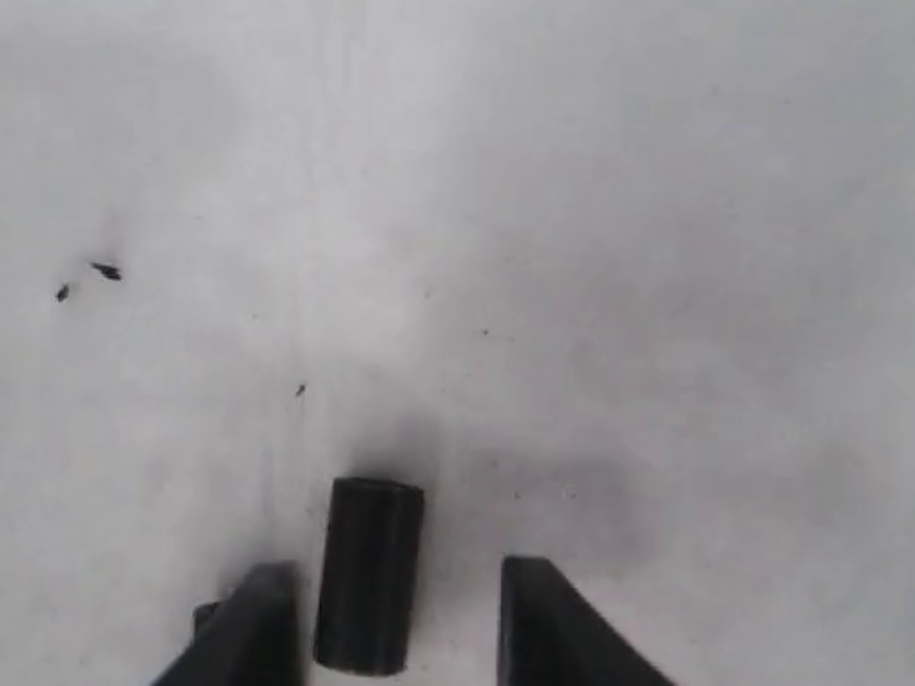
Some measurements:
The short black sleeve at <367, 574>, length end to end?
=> 3.4 centimetres
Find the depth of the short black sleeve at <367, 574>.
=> 16.0 centimetres
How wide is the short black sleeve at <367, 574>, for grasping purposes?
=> 1.8 centimetres
